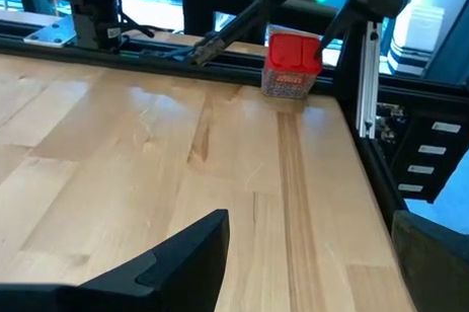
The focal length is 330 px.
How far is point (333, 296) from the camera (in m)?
0.235
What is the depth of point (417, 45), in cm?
273.6
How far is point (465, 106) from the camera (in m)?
0.501
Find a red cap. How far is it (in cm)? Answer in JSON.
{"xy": [292, 48], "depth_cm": 41.2}
